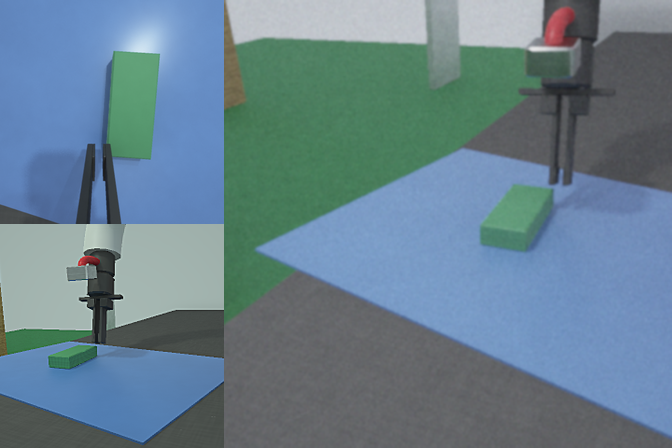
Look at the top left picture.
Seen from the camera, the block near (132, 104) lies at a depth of 12 centimeters.
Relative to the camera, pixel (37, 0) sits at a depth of 13 centimeters.
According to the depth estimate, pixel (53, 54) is 14 centimeters from the camera.
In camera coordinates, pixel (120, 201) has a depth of 15 centimeters.
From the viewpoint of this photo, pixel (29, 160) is 14 centimeters away.
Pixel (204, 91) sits 15 centimeters from the camera.
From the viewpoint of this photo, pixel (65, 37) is 14 centimeters away.
